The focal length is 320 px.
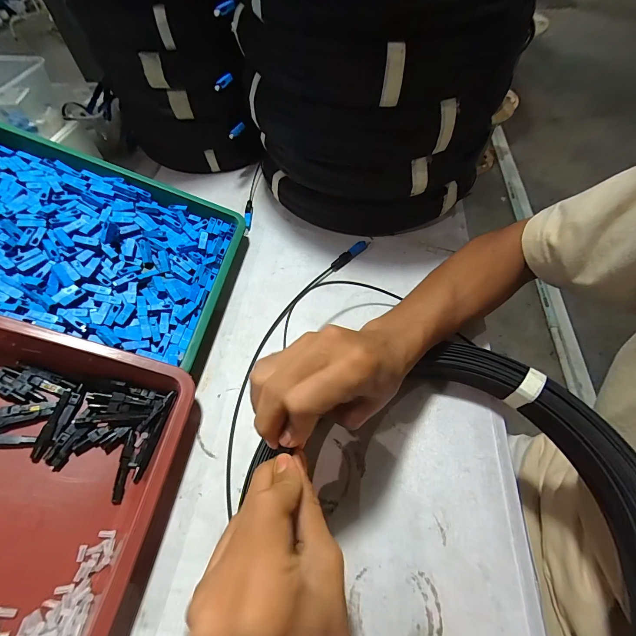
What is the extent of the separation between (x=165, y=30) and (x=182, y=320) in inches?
13.33

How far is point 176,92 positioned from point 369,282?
0.359m

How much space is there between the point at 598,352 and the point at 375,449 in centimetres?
119.1

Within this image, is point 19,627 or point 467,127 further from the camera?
point 467,127

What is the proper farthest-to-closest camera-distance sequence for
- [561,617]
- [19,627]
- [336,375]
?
[561,617] → [19,627] → [336,375]

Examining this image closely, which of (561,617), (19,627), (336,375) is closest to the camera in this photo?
(336,375)

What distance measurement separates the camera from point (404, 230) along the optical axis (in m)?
0.442

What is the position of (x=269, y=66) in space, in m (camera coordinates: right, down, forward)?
(-0.048, -0.248, 0.320)

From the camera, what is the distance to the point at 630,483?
0.780 feet

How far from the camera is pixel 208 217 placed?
0.430 metres

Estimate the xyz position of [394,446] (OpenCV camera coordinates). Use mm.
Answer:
(70, 117, 296)

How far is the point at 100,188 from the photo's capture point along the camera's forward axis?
39.3 centimetres

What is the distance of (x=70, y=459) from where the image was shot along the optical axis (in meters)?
0.279

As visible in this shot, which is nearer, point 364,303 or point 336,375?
point 336,375

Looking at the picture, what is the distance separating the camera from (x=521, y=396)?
276mm

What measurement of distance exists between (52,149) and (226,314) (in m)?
0.278

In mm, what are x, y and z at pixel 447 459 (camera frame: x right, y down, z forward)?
(114, 125, 287)

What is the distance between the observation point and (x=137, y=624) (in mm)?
237

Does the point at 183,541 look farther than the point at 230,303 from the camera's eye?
No

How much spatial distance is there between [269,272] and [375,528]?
299 millimetres

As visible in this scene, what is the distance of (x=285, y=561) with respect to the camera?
0.477ft

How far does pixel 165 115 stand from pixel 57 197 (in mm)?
195

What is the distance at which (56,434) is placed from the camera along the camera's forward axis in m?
0.280
